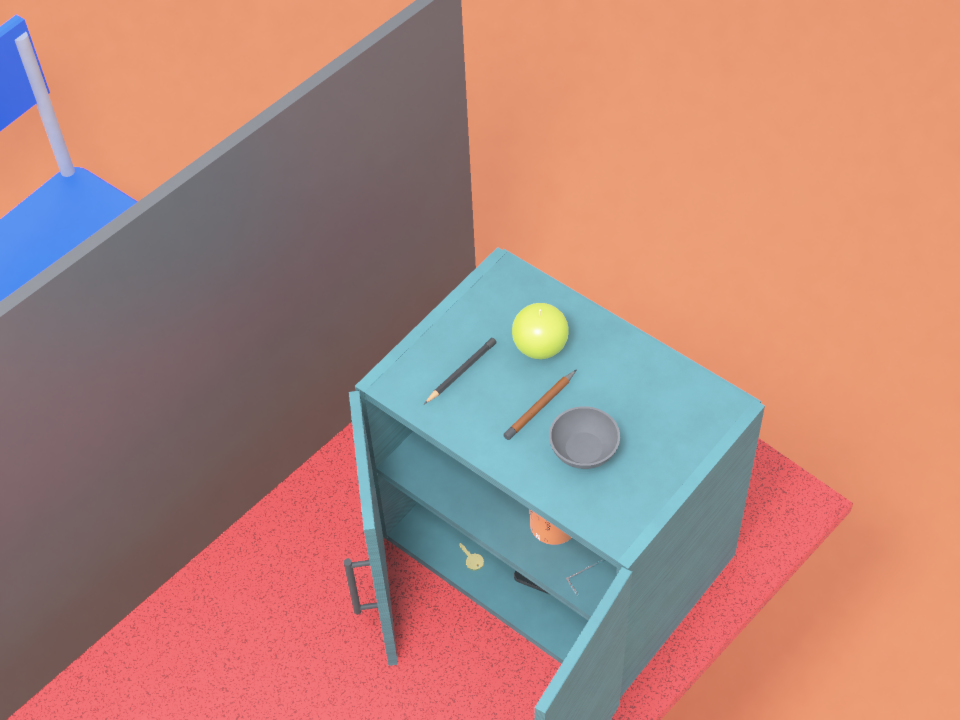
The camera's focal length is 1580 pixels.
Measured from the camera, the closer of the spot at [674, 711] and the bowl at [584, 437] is the bowl at [584, 437].
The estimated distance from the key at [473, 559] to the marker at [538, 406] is 0.4 m.
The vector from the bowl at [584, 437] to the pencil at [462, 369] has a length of 0.2 m.
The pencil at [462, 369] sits 2.1 m from the camera.
